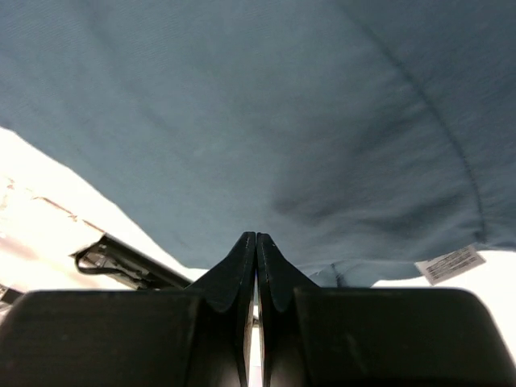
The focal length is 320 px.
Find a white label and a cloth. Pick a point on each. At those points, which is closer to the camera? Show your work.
White label: pixel (450, 264), depth: about 15.6 cm
Cloth: pixel (242, 106), depth: about 12.3 cm
Depths: 12.3 < 15.6
Answer: cloth
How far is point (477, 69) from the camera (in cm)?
9.2
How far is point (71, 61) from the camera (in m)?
0.122
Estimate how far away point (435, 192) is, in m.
0.127
